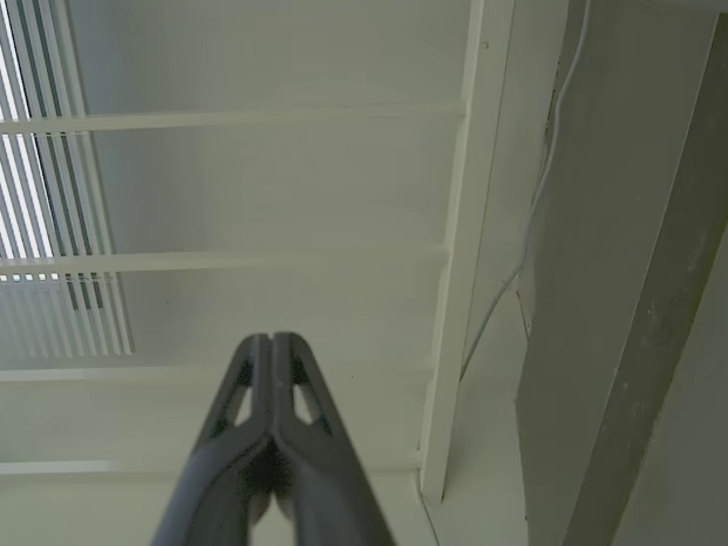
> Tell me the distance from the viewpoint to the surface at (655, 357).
76.0 centimeters
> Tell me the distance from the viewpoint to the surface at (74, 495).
93.8 centimeters
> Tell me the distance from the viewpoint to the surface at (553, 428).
93.0 centimeters
